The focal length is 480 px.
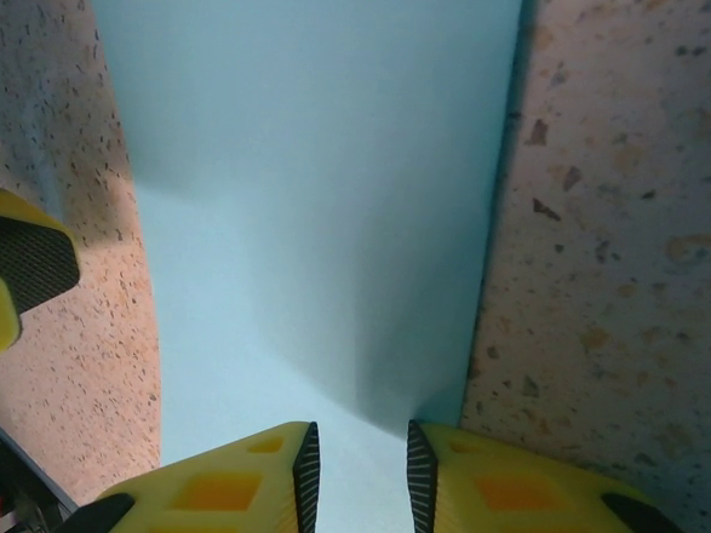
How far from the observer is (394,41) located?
0.225ft

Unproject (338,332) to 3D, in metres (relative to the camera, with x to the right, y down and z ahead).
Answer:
(-0.003, 0.013, 0.096)

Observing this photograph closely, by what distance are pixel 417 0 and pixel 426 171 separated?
0.077ft

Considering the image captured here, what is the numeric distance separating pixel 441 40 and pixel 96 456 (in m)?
0.243

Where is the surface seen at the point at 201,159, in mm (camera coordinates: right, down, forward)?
(-33, -23, 103)

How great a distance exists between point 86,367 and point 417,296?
0.545 feet

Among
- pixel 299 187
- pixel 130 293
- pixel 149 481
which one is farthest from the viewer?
pixel 130 293

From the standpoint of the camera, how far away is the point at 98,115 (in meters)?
0.123

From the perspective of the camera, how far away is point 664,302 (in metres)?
0.059

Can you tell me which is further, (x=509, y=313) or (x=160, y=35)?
(x=160, y=35)

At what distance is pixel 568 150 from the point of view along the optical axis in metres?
0.060

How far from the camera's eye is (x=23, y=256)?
122 millimetres

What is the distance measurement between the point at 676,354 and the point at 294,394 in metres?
0.078

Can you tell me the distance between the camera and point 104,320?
0.539 feet

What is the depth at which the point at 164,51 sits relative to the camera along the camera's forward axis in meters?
0.099

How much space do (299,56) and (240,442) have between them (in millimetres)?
65

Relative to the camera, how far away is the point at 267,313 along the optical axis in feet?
0.353

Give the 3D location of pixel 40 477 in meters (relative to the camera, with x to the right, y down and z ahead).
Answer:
(-0.214, 0.144, 0.319)

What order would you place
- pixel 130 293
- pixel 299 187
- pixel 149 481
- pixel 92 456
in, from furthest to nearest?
pixel 92 456 > pixel 130 293 > pixel 299 187 > pixel 149 481

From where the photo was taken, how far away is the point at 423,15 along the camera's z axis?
0.213 ft

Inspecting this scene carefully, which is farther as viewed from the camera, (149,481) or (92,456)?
(92,456)

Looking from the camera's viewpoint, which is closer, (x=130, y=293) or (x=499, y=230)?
(x=499, y=230)
